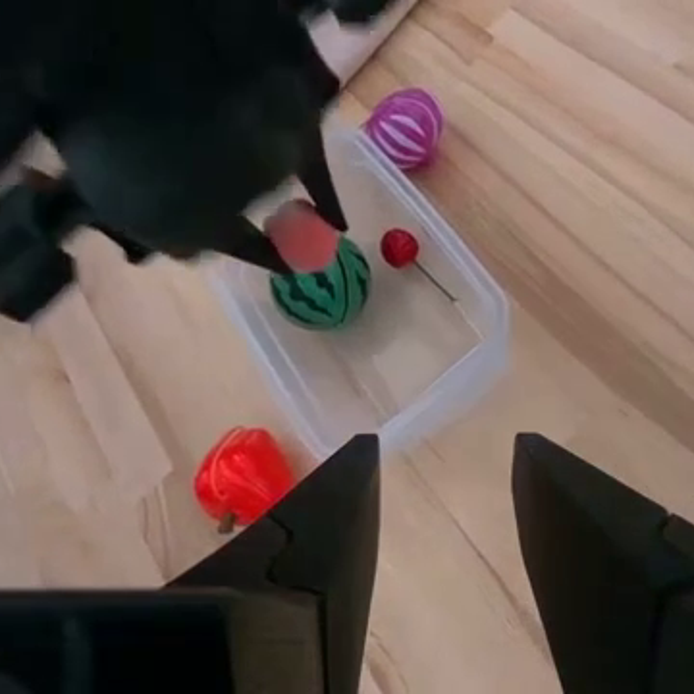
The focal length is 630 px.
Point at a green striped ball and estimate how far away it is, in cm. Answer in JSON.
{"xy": [320, 297], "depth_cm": 36.4}
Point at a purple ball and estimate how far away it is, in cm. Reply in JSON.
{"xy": [403, 126], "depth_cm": 39.2}
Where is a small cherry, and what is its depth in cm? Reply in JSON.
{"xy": [398, 243], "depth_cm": 39.9}
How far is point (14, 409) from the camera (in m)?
0.511
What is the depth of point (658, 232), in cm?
35.4
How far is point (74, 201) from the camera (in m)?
0.201
